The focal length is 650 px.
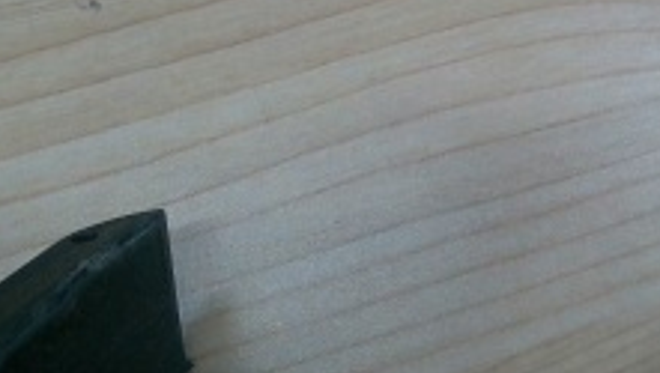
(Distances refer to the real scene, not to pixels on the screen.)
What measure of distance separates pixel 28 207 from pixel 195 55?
0.040m

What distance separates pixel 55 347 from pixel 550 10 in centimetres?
10.3

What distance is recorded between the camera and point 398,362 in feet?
0.320

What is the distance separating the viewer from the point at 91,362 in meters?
0.072

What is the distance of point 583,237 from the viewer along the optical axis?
10.2 cm

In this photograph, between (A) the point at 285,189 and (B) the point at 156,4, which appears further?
(B) the point at 156,4

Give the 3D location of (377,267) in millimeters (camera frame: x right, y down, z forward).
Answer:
(8, 13, 105)

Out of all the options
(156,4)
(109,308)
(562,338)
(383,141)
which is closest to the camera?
(109,308)

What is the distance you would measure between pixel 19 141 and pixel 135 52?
2.6 centimetres

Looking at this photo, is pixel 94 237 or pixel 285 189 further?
pixel 285 189

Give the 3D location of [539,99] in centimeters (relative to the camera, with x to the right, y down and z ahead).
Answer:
(3.8, -1.6, 11.5)

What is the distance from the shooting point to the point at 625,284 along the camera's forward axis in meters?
0.097

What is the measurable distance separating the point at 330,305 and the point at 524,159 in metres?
0.042

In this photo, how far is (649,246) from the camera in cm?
9.9

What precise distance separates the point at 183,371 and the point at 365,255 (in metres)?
0.033

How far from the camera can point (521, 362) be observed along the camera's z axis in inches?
3.72

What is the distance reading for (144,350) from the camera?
0.081 metres

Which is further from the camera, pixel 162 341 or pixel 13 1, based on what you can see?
pixel 13 1

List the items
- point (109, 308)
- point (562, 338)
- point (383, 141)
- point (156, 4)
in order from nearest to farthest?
point (109, 308)
point (562, 338)
point (383, 141)
point (156, 4)

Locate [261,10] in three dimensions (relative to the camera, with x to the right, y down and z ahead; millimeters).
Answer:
(-13, -34, 132)

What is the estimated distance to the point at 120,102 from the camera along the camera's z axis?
12.6 centimetres

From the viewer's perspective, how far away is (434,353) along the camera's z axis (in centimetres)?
9.7
